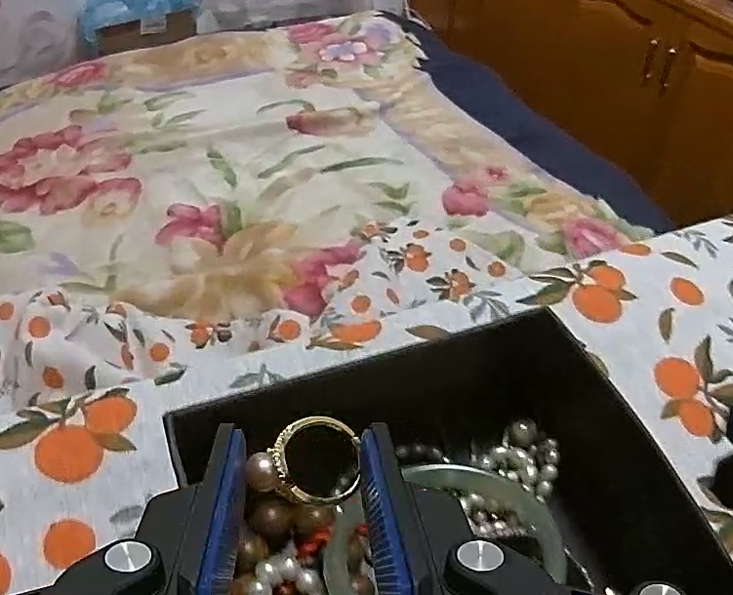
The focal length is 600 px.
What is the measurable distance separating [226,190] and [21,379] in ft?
1.394

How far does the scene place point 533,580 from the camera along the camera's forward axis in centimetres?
7.4

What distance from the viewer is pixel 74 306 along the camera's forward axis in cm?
50.4

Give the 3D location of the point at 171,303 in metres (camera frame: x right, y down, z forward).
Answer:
(-0.210, 0.007, 0.625)

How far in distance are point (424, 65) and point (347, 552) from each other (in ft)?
3.825

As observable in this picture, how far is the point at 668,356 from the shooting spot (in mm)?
259

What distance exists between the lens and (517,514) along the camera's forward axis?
0.176 meters

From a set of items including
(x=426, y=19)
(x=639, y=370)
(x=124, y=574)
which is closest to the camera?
(x=124, y=574)

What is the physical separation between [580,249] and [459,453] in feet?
2.023

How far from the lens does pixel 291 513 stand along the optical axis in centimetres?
18.0

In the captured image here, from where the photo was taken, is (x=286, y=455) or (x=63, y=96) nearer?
(x=286, y=455)

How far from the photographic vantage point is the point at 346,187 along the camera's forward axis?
824 mm

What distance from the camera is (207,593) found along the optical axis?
7.4cm

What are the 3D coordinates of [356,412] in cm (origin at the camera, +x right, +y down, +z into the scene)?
(-0.3, 3.5, 18.1)

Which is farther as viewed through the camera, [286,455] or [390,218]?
[390,218]

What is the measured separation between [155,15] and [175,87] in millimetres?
700

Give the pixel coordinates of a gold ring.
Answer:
(313, 459)

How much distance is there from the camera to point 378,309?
59.9cm
